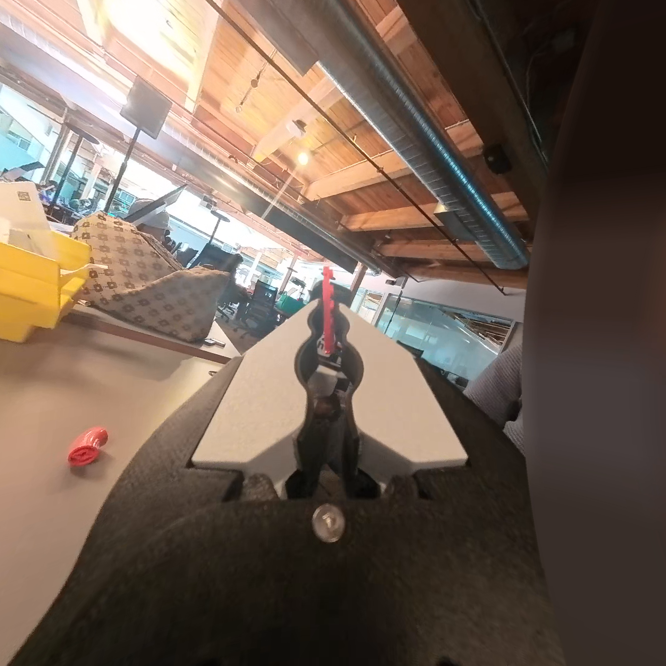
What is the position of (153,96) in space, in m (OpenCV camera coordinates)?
(-1.385, -1.821, 2.156)

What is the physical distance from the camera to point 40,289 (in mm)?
292

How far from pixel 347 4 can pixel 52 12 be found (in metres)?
4.716

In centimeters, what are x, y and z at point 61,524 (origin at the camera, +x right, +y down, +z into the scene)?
(-14.5, 10.2, 14.9)

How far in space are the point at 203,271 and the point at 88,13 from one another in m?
5.320

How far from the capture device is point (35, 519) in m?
0.146

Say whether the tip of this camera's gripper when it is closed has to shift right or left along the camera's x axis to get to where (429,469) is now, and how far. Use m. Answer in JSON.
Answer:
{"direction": "right", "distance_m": 0.022}

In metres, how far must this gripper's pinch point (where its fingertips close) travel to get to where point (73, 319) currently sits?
0.486

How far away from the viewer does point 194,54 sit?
380.8 cm

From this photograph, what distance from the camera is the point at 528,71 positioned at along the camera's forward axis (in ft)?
7.518

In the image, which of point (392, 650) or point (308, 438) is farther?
point (308, 438)

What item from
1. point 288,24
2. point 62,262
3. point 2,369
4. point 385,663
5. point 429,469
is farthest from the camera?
point 288,24

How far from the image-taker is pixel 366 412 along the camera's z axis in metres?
0.076

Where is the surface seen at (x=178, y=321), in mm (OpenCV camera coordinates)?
(-301, -22, 546)

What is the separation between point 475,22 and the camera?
1897mm

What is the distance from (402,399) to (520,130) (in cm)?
335.9

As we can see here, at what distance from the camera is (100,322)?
45.2 centimetres

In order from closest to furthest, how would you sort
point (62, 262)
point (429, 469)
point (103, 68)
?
point (429, 469) → point (62, 262) → point (103, 68)

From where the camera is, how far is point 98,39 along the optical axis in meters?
3.757

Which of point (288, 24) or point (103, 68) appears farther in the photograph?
point (103, 68)

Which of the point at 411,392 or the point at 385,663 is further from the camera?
the point at 411,392

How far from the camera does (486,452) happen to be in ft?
0.218

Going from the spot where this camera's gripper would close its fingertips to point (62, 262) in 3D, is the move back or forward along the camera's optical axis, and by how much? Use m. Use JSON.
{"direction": "forward", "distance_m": 0.288}

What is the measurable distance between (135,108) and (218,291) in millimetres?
2534

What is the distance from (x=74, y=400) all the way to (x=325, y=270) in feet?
0.857

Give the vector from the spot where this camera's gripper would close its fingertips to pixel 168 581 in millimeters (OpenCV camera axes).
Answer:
(-26, 54, -109)

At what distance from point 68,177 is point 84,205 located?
1.633 ft
